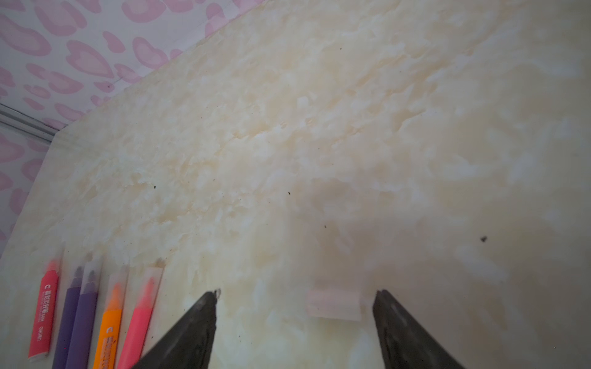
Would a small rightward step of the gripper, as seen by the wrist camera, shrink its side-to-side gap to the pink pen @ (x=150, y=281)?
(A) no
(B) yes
(A)
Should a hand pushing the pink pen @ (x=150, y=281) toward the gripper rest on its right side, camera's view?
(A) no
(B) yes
(A)
